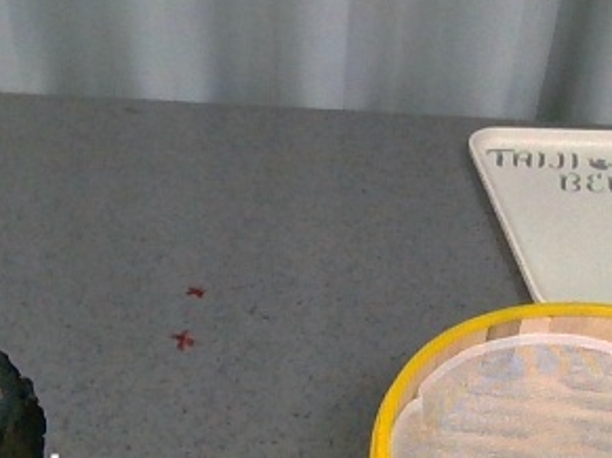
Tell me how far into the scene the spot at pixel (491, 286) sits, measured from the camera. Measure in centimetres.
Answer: The spot at pixel (491, 286) sits about 54.0 centimetres away.
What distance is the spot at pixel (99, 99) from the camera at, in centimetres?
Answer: About 80.0 centimetres.
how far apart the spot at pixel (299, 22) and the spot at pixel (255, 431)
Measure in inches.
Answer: 16.3 inches or so.
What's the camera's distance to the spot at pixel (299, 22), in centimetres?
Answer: I'd say 72.6 centimetres.
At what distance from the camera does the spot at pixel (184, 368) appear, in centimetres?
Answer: Close to 46.2 centimetres.
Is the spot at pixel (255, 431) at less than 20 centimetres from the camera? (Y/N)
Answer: N
